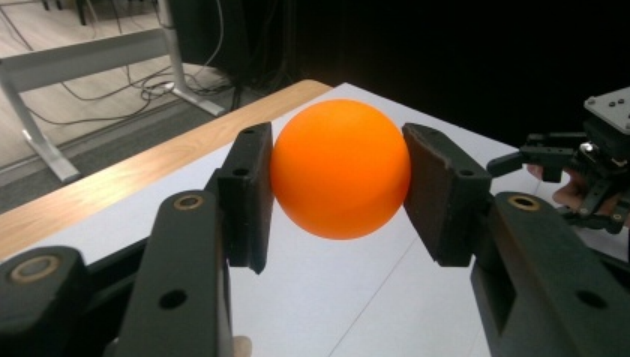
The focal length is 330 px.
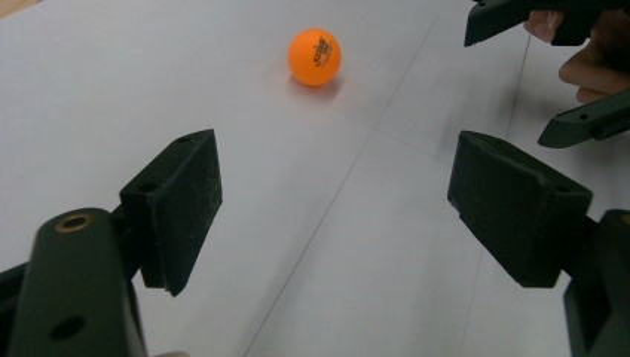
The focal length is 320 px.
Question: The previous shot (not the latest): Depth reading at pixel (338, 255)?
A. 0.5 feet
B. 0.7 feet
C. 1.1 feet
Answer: C.

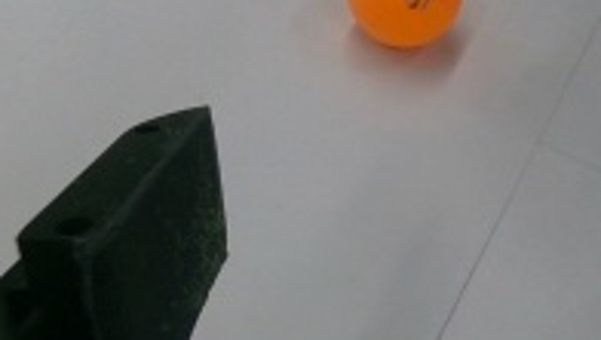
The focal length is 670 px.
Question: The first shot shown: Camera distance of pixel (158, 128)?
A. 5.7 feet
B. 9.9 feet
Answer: A.

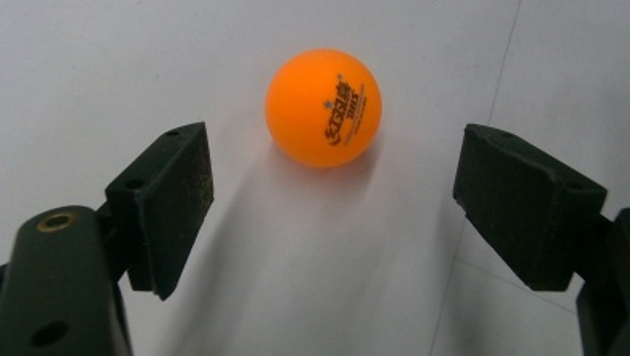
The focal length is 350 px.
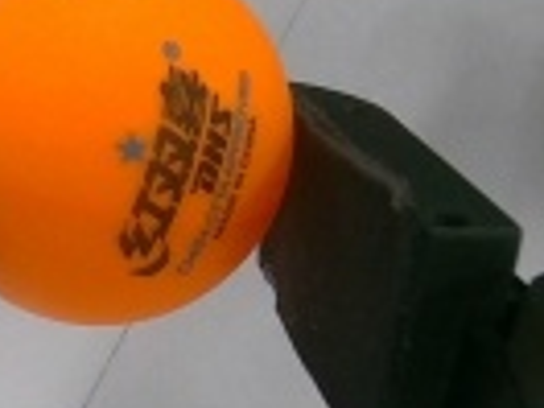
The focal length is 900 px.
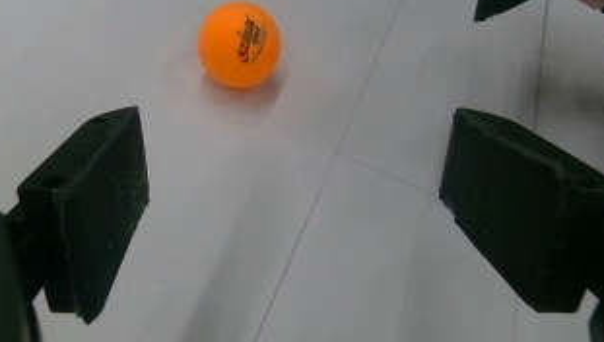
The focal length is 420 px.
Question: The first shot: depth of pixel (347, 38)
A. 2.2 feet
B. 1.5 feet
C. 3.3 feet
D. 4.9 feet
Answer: D.

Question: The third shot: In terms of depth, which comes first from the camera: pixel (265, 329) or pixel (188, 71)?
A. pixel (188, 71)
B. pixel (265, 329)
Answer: B.

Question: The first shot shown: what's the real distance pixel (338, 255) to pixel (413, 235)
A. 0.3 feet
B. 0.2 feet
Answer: A.

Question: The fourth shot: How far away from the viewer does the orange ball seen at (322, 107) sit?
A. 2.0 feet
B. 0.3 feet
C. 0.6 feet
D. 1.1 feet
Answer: B.

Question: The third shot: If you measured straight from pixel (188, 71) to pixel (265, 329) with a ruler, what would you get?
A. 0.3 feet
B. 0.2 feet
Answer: A.

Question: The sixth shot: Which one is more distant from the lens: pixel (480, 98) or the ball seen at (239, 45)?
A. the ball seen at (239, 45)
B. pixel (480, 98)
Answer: B.

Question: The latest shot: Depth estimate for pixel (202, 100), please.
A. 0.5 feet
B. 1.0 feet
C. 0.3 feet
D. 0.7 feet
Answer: D.

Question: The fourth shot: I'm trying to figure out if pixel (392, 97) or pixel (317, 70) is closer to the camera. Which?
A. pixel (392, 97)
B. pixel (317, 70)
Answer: B.

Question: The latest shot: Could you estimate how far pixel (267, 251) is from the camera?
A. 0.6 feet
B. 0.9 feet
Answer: A.

